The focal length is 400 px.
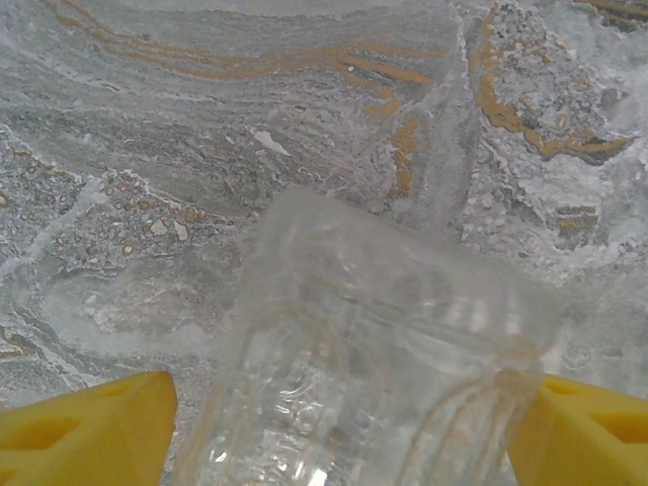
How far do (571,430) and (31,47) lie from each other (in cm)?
17.4

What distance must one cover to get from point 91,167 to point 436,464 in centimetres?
13.8

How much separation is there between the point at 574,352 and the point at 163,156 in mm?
135

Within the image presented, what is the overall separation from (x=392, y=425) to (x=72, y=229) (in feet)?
0.380

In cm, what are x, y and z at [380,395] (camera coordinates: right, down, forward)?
(1.5, 4.3, 11.3)

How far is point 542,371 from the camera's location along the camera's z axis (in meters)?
0.113

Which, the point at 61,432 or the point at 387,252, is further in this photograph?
the point at 387,252

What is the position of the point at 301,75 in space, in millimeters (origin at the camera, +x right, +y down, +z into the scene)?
(-8, -49, 116)

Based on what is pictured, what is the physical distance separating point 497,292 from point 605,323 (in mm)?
33

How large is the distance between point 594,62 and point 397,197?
0.065m

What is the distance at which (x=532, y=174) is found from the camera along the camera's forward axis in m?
0.111

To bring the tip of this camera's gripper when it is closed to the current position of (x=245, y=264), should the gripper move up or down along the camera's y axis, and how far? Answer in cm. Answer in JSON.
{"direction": "up", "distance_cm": 2.9}

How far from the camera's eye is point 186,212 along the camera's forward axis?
12.2 cm

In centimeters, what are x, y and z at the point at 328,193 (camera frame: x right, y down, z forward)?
(0.0, -1.5, 11.7)

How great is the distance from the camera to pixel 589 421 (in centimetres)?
6.5

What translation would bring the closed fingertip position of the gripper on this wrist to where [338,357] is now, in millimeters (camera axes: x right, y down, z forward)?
(1, -2, 21)

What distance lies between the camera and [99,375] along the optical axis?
127 mm

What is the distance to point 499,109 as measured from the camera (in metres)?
0.111

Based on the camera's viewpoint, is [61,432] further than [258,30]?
No

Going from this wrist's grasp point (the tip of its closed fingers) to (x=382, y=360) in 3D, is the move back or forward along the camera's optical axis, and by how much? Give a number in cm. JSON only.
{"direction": "forward", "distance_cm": 2.0}

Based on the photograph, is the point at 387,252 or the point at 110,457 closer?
the point at 110,457

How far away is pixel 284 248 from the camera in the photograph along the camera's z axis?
0.117m

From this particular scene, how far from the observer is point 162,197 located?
4.81 inches

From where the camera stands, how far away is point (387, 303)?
11.1 cm

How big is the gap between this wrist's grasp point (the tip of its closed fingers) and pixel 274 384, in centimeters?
3.0
